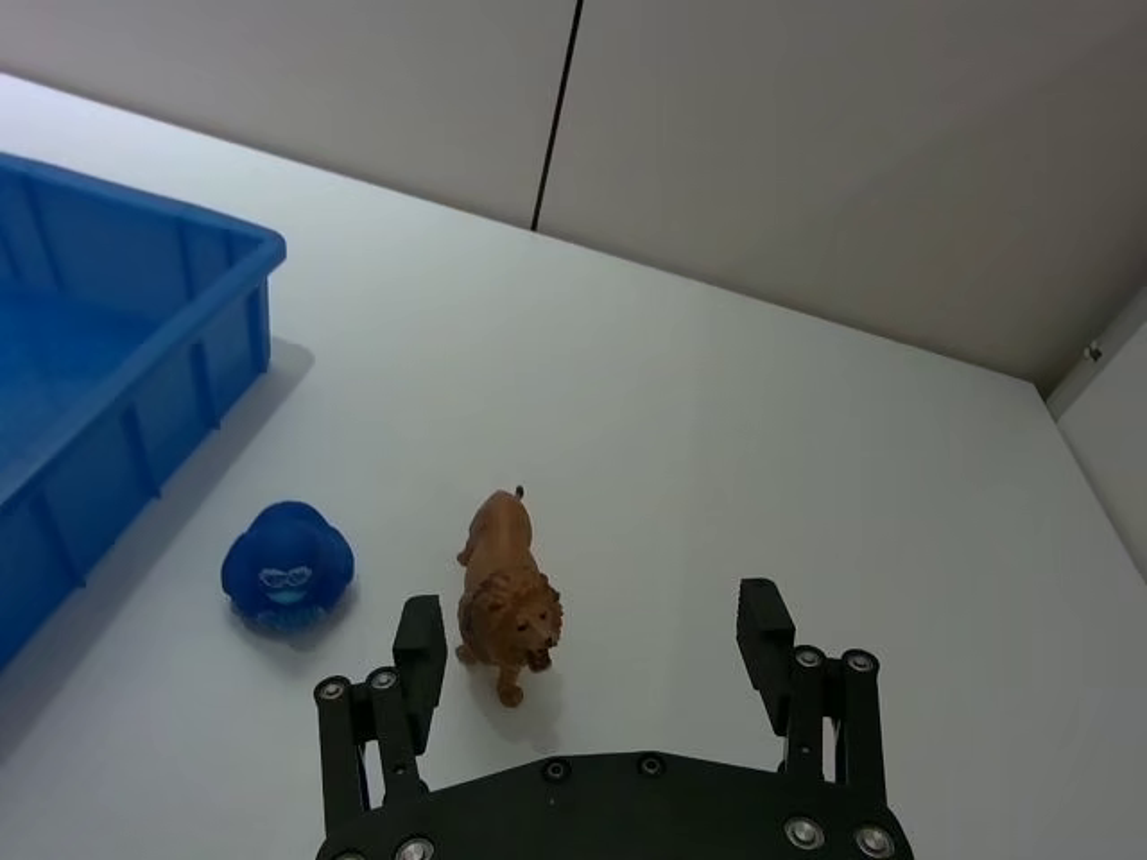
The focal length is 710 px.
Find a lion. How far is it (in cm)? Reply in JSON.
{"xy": [506, 592], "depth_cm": 22.3}
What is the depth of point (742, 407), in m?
0.451
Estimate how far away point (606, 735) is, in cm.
27.0
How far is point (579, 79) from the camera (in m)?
0.500
